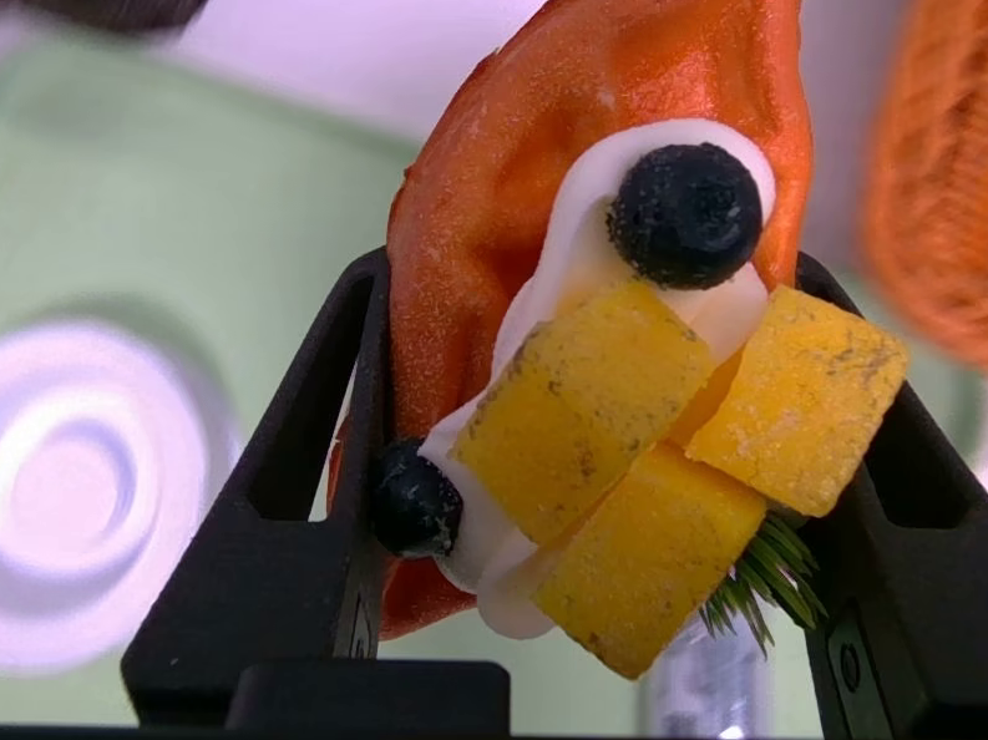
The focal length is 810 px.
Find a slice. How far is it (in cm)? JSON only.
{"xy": [604, 374], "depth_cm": 8.0}
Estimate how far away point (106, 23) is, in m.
0.297
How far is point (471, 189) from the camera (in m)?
0.110
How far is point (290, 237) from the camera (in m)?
0.295
